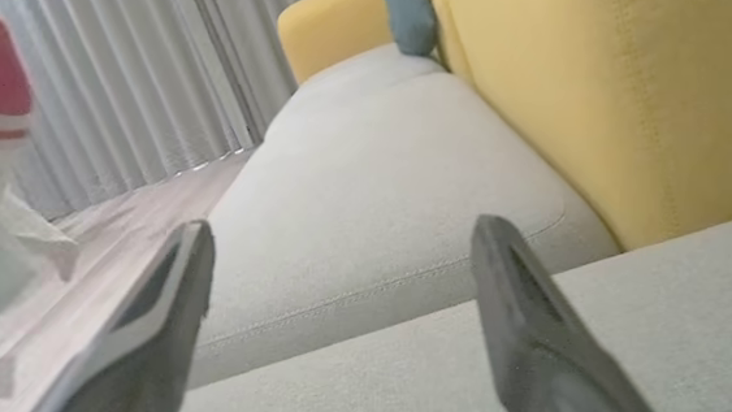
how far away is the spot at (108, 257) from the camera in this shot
2.57 meters

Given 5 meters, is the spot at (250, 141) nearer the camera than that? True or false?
true

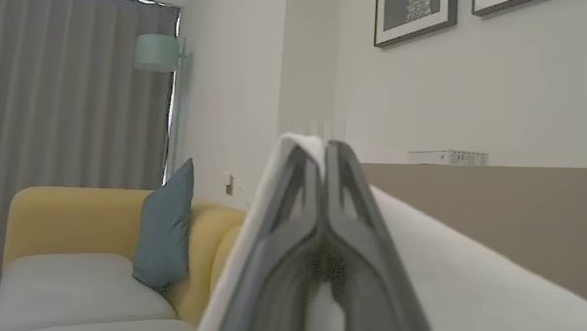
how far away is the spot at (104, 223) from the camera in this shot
2.68 meters

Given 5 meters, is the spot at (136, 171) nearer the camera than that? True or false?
true

